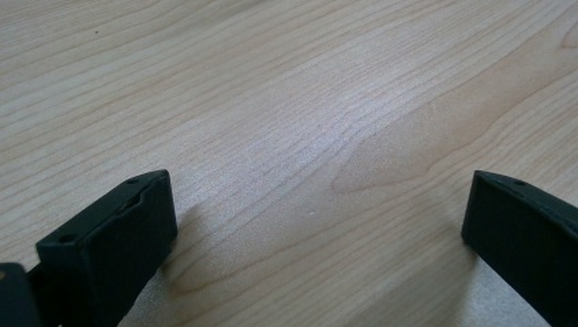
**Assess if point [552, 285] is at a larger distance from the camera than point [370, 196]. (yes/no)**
no

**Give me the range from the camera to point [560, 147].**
0.112 meters

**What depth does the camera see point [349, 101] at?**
0.121 meters

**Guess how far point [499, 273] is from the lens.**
0.074 meters

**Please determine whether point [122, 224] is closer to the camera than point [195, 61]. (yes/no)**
yes

